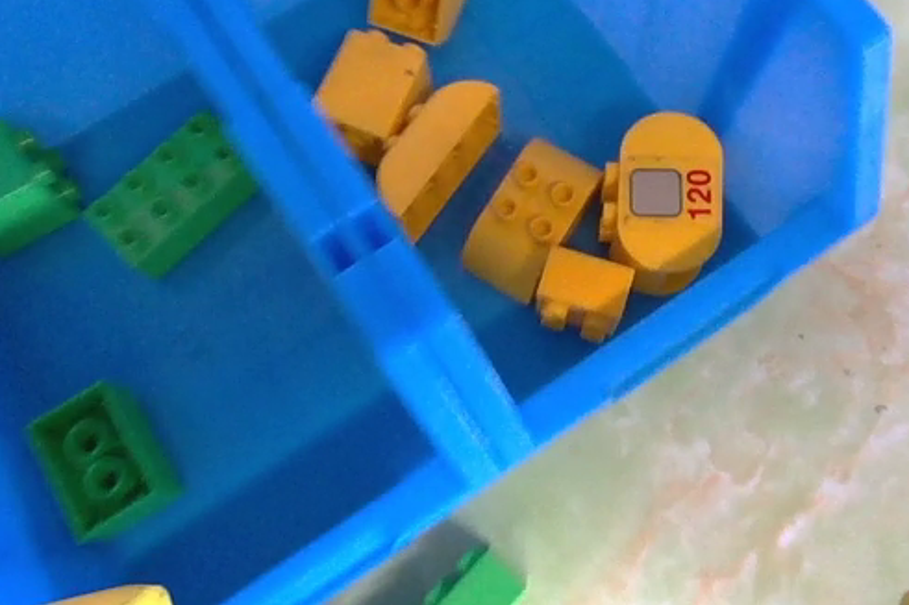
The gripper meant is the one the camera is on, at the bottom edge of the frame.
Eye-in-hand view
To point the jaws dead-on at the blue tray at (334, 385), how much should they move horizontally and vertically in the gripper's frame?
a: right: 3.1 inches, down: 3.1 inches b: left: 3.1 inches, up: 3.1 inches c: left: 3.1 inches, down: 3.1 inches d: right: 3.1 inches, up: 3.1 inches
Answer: c
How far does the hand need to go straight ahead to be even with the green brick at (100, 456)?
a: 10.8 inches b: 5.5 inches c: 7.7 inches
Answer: b
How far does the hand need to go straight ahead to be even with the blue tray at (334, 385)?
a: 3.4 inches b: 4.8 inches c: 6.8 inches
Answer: c
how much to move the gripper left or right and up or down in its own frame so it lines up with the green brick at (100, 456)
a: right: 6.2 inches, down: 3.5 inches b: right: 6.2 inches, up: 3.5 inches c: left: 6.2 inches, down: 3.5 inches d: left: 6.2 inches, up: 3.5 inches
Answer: c
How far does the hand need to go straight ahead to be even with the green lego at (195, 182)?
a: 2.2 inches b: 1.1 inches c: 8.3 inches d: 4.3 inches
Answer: c
